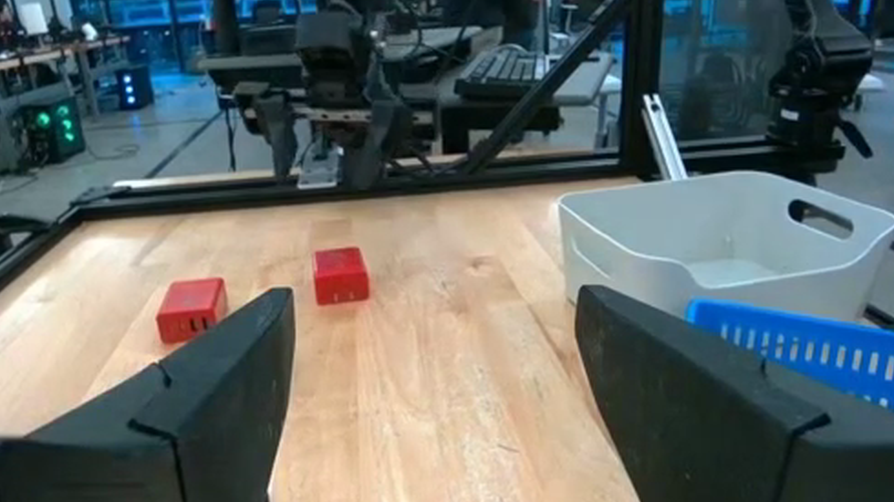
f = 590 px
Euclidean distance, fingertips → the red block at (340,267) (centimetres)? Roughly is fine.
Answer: 41
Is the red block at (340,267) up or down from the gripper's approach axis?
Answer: down
